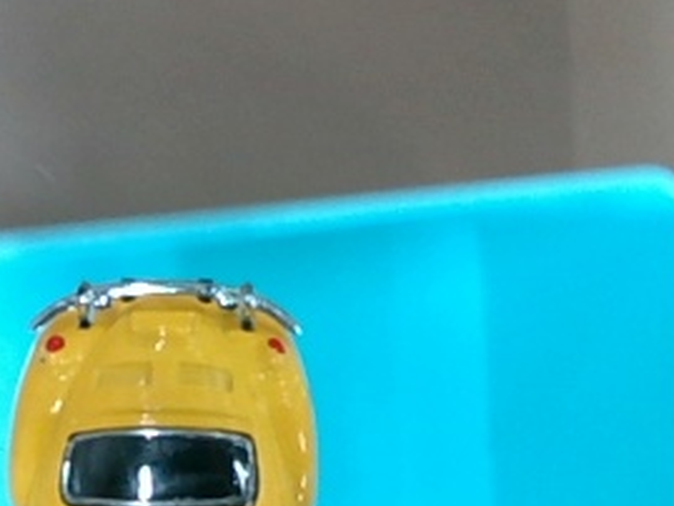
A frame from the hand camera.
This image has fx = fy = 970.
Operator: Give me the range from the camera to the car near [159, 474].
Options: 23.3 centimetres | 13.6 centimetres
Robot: 13.6 centimetres
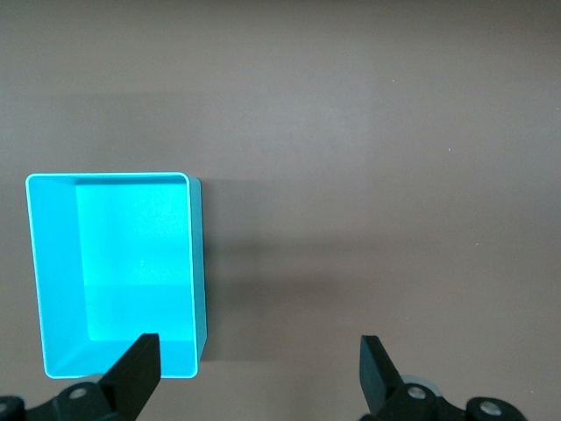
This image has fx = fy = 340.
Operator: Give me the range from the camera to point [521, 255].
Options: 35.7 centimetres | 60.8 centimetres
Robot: 60.8 centimetres
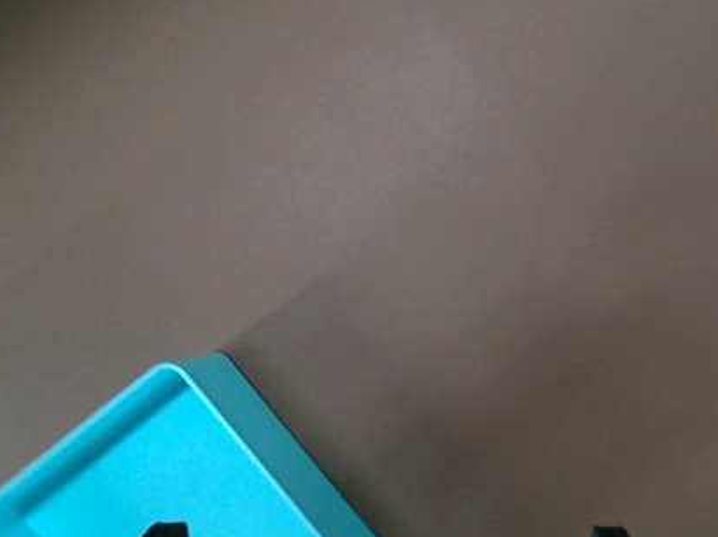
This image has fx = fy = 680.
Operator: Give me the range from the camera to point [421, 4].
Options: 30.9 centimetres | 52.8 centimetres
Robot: 52.8 centimetres
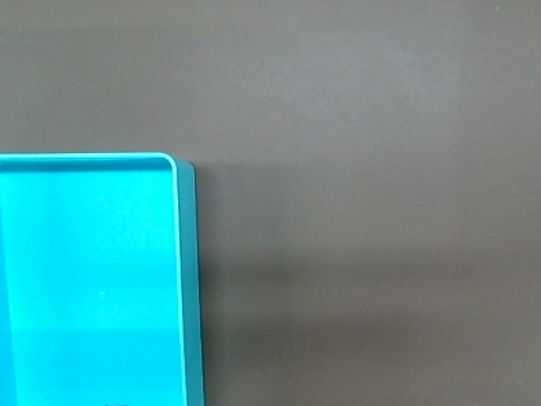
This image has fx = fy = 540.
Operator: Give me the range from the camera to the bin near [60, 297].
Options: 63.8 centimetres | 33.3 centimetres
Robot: 63.8 centimetres
